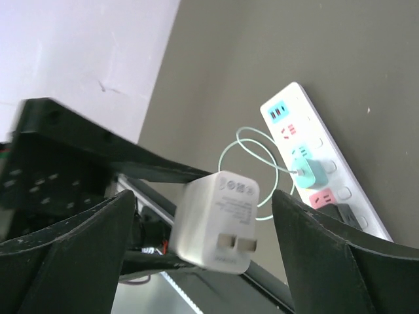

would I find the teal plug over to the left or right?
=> right
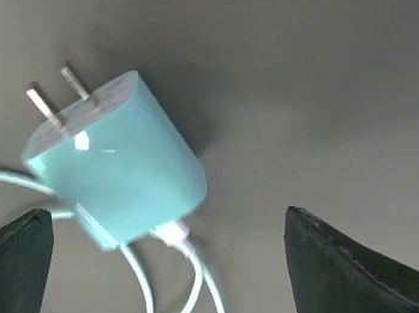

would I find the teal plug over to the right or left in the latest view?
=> left
